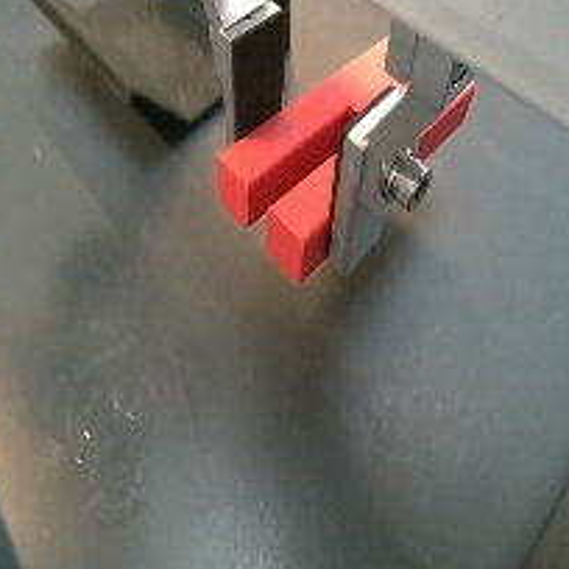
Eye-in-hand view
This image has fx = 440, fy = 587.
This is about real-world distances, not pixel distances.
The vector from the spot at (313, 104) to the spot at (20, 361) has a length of 145 mm.
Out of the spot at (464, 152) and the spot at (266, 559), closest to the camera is the spot at (266, 559).
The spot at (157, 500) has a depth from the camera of 156 mm.
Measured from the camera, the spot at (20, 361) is 181 mm away.
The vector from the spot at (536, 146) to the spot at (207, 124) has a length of 173 mm.
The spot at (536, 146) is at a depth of 225 mm.
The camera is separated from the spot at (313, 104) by 157 mm.
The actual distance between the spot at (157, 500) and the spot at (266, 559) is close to 42 mm.
